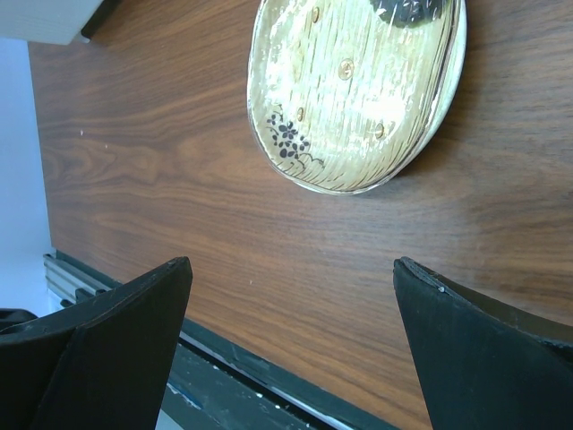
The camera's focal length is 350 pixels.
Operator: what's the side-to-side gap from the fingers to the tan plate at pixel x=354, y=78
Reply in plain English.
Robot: Should be 0.038 m right.
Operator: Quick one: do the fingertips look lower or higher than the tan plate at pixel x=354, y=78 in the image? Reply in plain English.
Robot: The fingertips are lower in the image.
